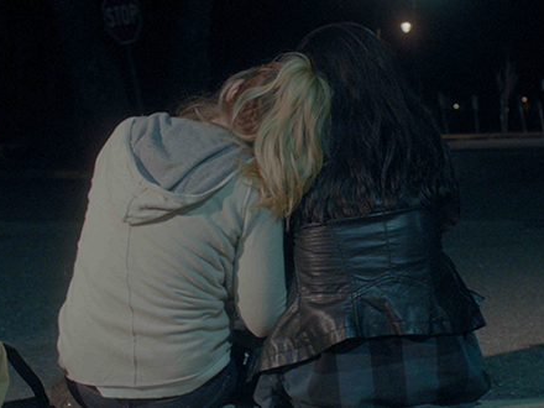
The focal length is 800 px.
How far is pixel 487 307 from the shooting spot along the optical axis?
4448mm

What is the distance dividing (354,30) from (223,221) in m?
0.56

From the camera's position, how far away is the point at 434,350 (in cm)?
184

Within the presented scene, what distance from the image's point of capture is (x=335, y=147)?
1.85 meters

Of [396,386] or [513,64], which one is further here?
[513,64]

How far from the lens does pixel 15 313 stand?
4591mm

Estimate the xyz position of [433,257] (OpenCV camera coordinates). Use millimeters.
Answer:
(381, 127, 1861)

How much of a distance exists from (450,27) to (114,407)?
175 feet

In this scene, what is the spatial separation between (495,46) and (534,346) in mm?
50223

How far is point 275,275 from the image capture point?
1886mm

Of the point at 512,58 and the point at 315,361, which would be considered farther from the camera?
the point at 512,58

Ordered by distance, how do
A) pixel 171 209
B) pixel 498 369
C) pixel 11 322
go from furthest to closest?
pixel 11 322 → pixel 498 369 → pixel 171 209

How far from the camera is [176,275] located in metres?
1.84

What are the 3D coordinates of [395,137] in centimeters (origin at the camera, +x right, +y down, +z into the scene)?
(29, -15, 185)

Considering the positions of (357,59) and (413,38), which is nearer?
(357,59)

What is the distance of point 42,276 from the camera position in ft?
17.8

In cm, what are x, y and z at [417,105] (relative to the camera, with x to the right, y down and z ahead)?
(35, -24, 190)

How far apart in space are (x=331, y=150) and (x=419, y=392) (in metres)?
0.60

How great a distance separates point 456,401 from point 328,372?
0.32 m

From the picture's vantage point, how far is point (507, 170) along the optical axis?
1280cm

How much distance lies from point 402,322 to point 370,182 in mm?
327

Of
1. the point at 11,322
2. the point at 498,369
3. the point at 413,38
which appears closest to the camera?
the point at 498,369

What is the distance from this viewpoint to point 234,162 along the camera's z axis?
5.95 ft
